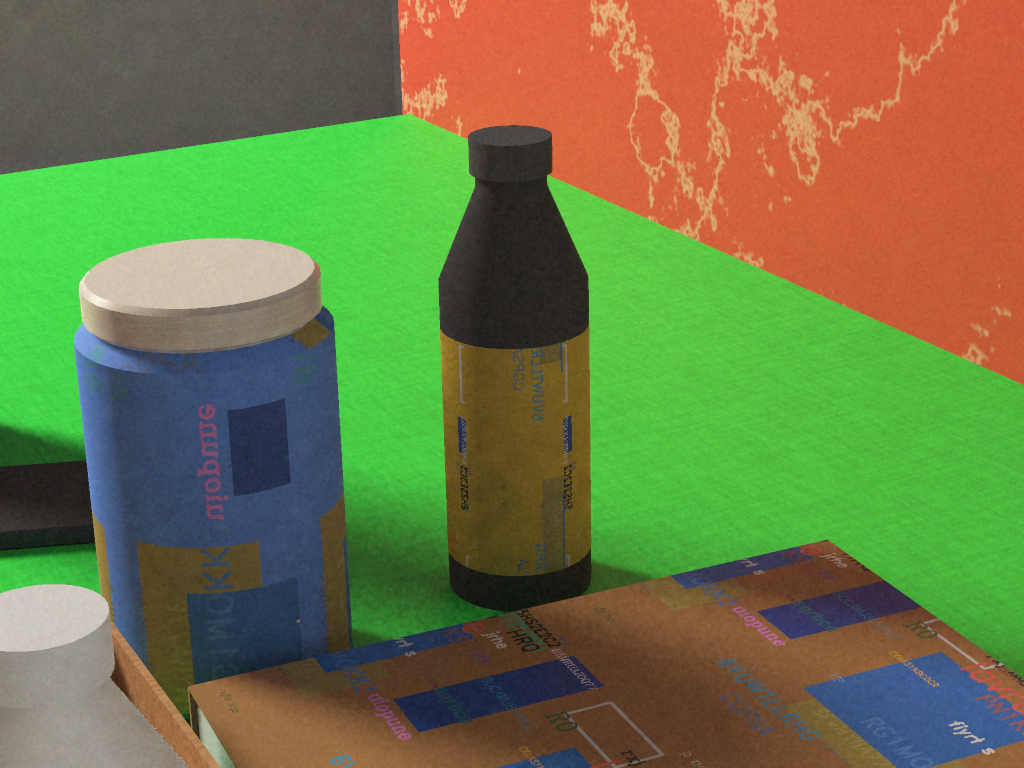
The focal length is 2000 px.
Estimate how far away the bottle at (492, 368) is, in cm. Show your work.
Physical size ≈ 5.4 cm
Opposite edges: (441, 369), (589, 367)
Size in pixels = sqrt((589 - 441)^2 + (369 - 367)^2) = 148 px
Depth = focal length * physical size / size in pixels = 2000 * 5.4 / 148 = 73.0 cm
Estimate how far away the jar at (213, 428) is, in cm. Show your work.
Physical size ≈ 15.0 cm
Opposite edges: (193, 239), (240, 673)
Size in pixels = sqrt((240 - 193)^2 + (673 - 239)^2) = 437 px
Depth = focal length * physical size / size in pixels = 2000 * 15.0 / 437 = 68.6 cm
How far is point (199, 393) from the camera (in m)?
0.633
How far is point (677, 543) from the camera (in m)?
0.804
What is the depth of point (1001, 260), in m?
0.953
